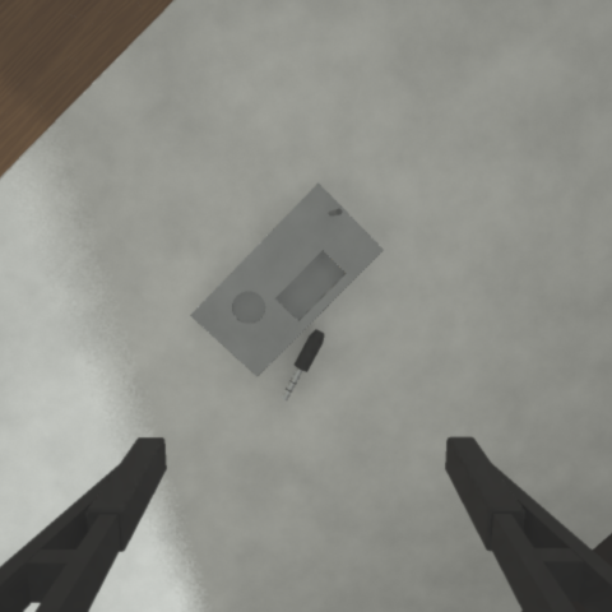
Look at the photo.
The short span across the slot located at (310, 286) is 0.026 m.
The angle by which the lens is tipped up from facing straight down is 9 degrees.
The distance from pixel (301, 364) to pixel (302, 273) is 0.072 m.
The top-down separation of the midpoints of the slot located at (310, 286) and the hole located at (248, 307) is 0.051 m.
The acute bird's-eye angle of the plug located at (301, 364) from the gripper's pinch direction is 62 degrees.
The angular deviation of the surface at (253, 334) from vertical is 90 degrees.
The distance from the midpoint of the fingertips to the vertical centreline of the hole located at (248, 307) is 0.031 m.
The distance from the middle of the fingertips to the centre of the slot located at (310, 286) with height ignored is 0.020 m.
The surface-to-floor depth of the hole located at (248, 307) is 0.006 m.
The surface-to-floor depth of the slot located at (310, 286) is 0.010 m.
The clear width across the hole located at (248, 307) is 0.026 m.
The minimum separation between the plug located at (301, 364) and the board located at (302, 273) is 0.007 m.
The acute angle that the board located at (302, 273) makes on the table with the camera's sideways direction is 45 degrees.
